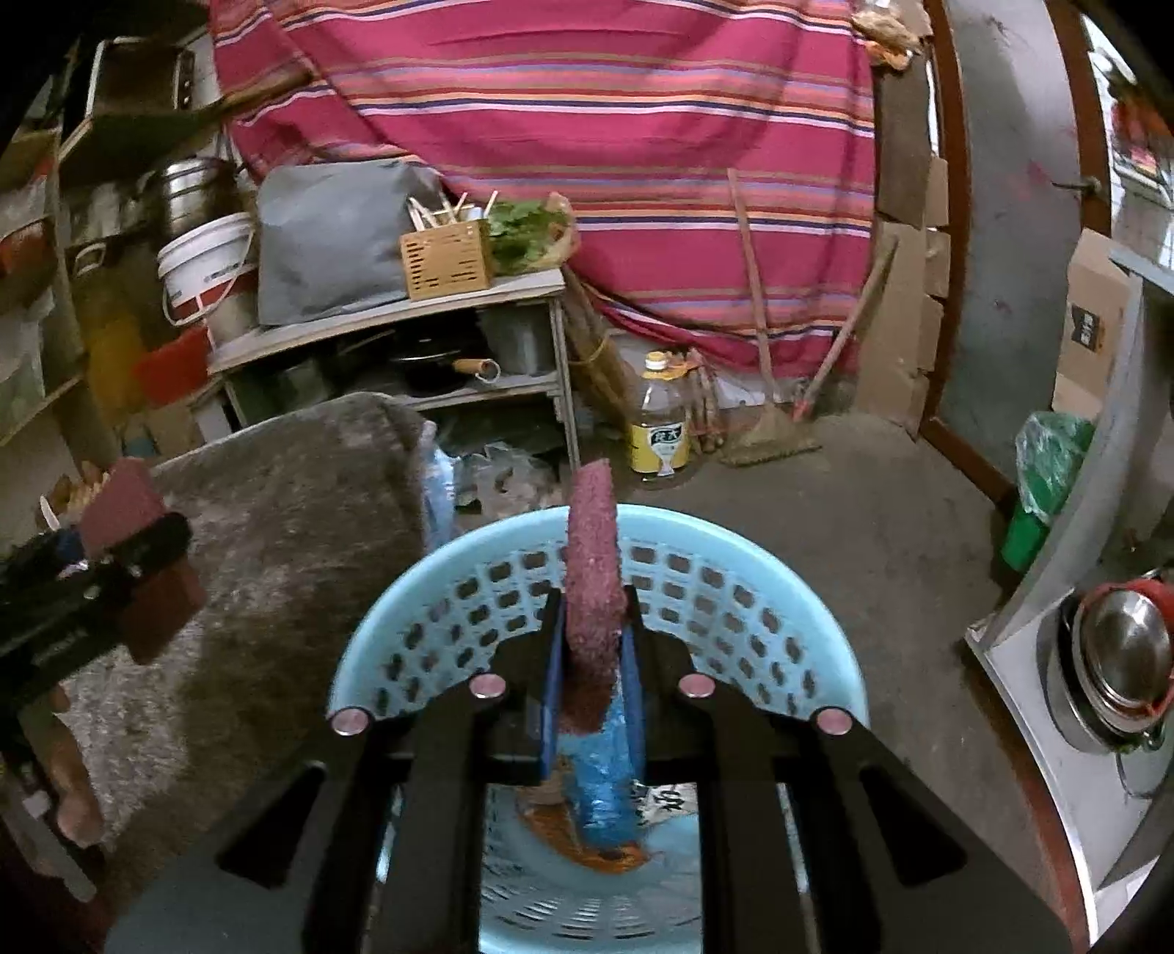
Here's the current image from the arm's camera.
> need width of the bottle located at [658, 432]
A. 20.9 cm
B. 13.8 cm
B.
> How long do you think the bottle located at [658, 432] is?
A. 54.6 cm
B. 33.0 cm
B.
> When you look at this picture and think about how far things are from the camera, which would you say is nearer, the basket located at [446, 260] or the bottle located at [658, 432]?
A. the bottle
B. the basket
B.
